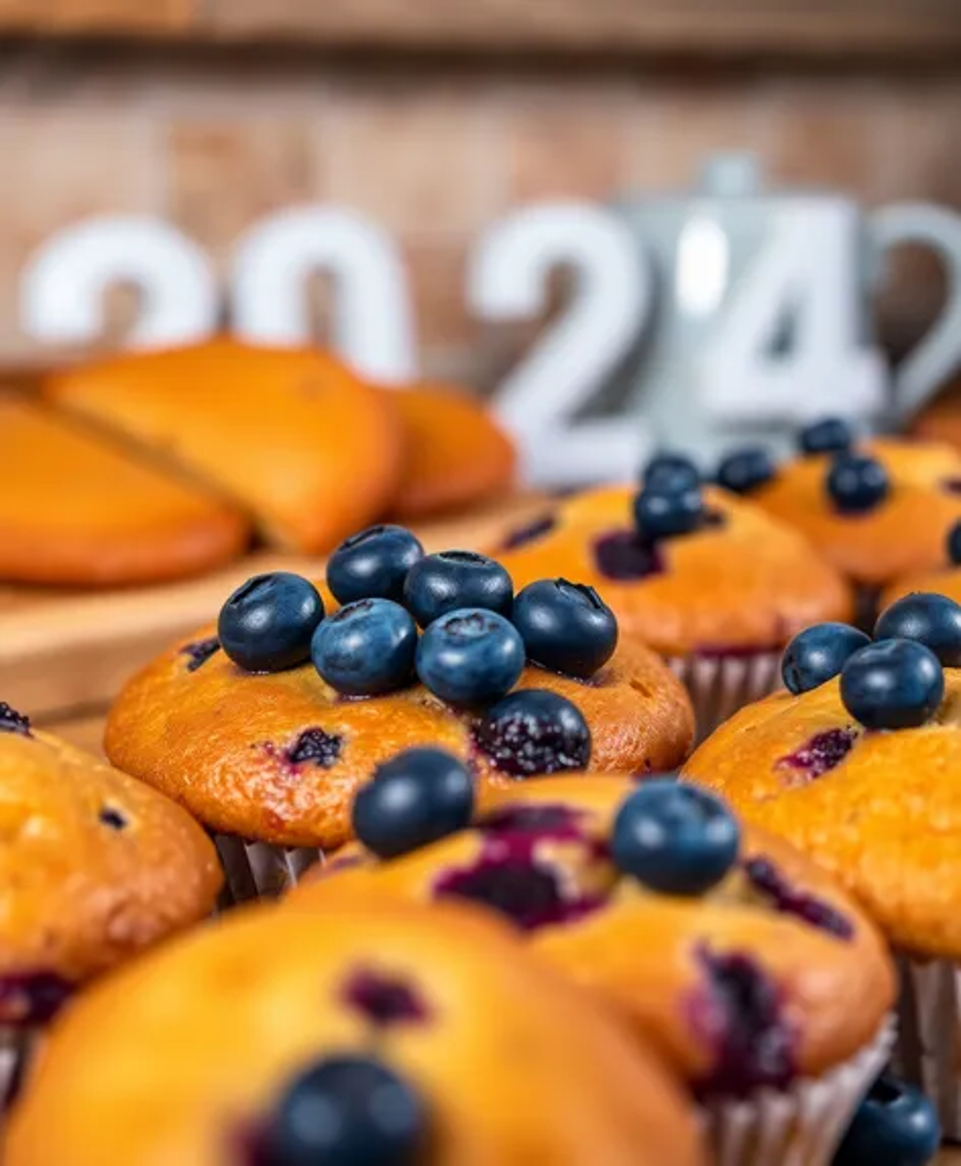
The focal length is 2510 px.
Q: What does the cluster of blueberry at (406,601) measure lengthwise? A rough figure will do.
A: 2 inches.
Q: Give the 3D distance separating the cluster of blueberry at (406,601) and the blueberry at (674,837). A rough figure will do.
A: 3 inches.
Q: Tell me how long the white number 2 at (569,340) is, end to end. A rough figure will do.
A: 3 inches.
